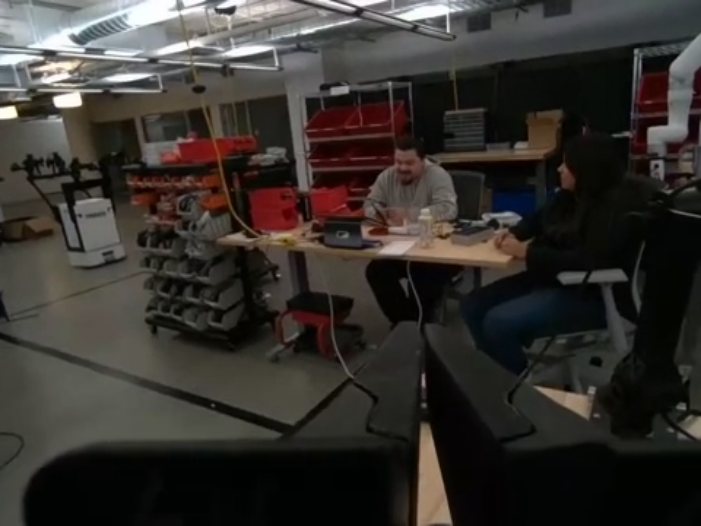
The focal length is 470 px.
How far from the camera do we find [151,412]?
2629 mm

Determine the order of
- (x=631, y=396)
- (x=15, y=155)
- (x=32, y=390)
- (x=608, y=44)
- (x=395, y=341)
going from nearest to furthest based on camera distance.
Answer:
1. (x=395, y=341)
2. (x=631, y=396)
3. (x=32, y=390)
4. (x=608, y=44)
5. (x=15, y=155)

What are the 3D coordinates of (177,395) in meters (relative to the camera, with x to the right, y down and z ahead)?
(-0.996, 0.766, 2.786)

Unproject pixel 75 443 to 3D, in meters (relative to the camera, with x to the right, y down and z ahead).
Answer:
(-1.379, 0.908, 2.436)

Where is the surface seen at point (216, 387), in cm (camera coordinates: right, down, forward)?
(-77.9, 73.4, 281.6)

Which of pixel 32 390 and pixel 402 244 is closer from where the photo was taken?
pixel 402 244

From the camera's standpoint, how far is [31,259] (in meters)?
5.975

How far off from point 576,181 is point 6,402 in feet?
10.984

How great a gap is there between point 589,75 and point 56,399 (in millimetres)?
5227

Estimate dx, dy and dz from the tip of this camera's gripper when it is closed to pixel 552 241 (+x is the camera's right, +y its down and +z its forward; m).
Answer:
(0.837, -0.110, 1.831)

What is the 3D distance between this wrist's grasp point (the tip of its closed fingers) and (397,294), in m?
2.971

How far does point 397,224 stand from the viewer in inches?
109.46

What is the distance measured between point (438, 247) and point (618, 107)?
343.6cm

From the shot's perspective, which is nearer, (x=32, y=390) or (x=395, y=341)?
(x=395, y=341)

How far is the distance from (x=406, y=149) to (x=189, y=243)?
1550mm

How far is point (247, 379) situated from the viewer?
9.500 feet

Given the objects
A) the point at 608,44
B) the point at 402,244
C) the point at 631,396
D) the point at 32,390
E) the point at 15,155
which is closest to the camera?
the point at 631,396

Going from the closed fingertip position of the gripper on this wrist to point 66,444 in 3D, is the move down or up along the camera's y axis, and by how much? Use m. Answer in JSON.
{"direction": "down", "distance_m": 0.892}

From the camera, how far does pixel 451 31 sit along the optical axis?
5.250 m

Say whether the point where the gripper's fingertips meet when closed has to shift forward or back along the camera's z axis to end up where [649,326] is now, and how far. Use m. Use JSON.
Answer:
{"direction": "forward", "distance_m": 0.489}

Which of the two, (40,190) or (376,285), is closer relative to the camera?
(376,285)

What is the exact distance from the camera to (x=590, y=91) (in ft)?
15.095

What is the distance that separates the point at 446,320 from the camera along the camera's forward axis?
3.206 metres

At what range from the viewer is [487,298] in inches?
84.23

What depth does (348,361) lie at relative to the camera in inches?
115.90

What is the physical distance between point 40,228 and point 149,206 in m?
3.829

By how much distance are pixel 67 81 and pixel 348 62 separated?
3.290m
